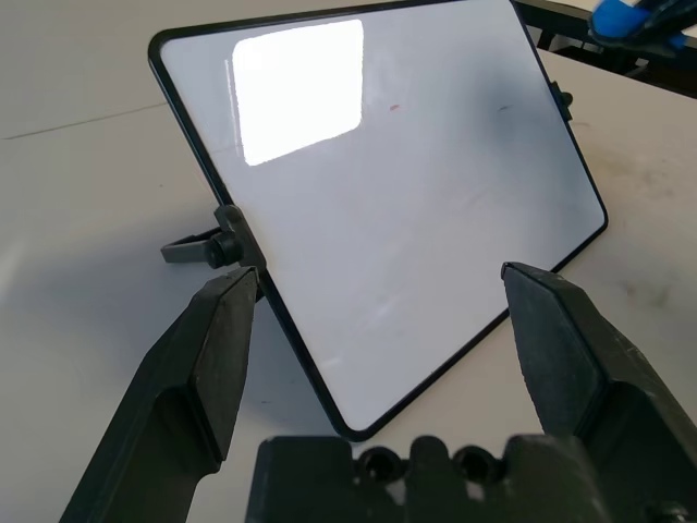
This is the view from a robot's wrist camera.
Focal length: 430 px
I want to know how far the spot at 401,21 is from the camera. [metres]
Relative to the camera, the spot at 401,21 sits at a depth of 0.15 metres.

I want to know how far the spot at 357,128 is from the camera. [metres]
Relative to the camera, the spot at 357,128 sits at a depth of 0.13 metres.

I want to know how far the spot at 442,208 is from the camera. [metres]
Relative to the camera, the spot at 442,208 sits at a depth of 0.14 metres.

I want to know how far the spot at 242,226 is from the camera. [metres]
Relative to the camera, the spot at 242,226 sits at a depth of 0.10 metres.

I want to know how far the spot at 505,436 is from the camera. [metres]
Relative to the camera, the spot at 505,436 sits at a depth of 0.12 metres.

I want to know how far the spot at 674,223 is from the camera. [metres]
Relative to the camera, the spot at 674,223 sits at a depth of 0.20 metres.

